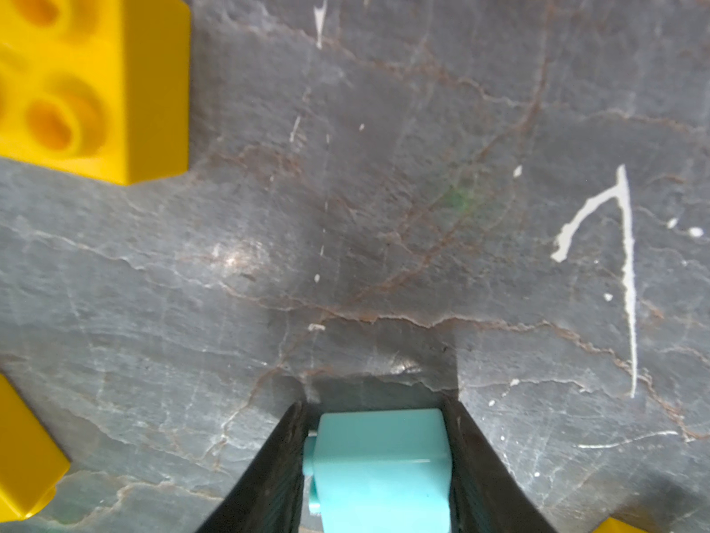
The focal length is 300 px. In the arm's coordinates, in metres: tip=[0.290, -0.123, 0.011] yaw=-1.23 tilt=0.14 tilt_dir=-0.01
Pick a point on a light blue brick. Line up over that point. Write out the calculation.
Light blue brick: at (379, 466)
Where the gripper would land: (376, 423)
Error right in the picture ≈ 0.000 m
Error up in the picture ≈ 0.002 m
Picture right, in the arm's axes = (cos(yaw), sin(yaw)) = (cos(-1.23), sin(-1.23)) = (0.334, -0.942)
Picture up, in the arm's axes = (-sin(yaw), cos(yaw)) = (0.942, 0.334)
Move = error right · picture right + error up · picture up = 0.000 · (0.334, -0.942) + 0.002 · (0.942, 0.334) = (0.002, 0.001) m
New position = tip + move = (0.290, -0.123) + (0.002, 0.001) = (0.292, -0.122) m
Length of the move = √(0.002² + 0.001²) = 0.002 m
Lined up before the move (within 0.02 m)? 0.002 < 0.02, so yes
